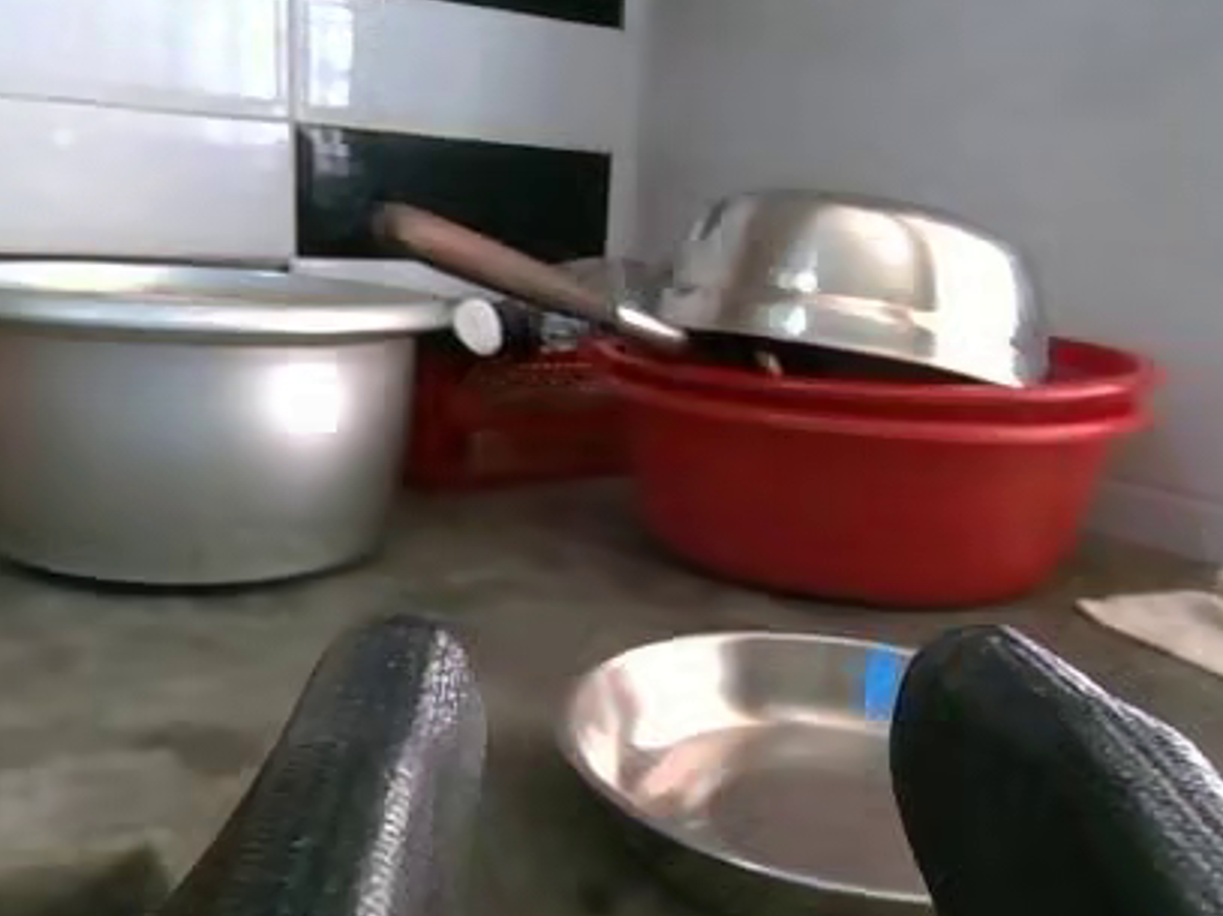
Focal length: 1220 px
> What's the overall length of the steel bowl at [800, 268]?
around 17.0 cm
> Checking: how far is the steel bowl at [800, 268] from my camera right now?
around 56.5 cm
